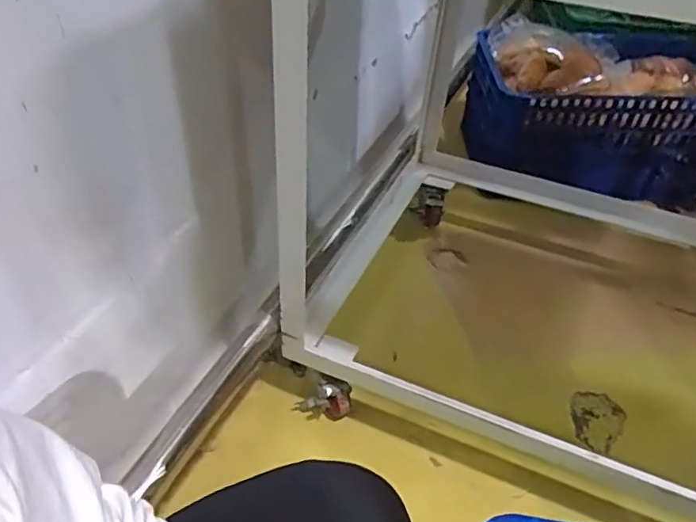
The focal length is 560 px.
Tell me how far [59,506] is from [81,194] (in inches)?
16.99

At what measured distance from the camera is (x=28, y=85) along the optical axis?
51.5 centimetres

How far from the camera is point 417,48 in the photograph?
1.574m

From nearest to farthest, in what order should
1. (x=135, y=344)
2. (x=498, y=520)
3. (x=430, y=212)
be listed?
(x=498, y=520) < (x=135, y=344) < (x=430, y=212)

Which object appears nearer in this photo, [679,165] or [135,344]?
[135,344]

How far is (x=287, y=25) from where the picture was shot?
0.570 metres

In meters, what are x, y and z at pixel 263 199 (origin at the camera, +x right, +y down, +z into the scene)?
(-0.170, -0.119, 1.125)

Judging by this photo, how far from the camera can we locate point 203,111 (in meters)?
0.916

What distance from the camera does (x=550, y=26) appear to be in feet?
5.001

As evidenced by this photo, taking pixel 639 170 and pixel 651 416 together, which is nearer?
pixel 651 416

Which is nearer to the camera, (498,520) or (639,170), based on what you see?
(498,520)

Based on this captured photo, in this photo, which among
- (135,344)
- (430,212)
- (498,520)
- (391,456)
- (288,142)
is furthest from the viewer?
(430,212)

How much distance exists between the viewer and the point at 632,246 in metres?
1.359

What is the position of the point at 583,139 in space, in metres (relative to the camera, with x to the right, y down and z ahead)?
(0.547, -0.278, 1.357)

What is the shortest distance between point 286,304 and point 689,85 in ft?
3.936

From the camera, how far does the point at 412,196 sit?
1286 millimetres

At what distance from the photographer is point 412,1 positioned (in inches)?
56.86

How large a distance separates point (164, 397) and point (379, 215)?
53.8 cm

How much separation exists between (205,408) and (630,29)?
1454mm

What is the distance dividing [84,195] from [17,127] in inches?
4.23

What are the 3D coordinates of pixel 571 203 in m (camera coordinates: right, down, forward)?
(0.513, -0.126, 1.331)

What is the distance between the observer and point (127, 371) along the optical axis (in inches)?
30.42

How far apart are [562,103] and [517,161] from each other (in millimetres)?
166
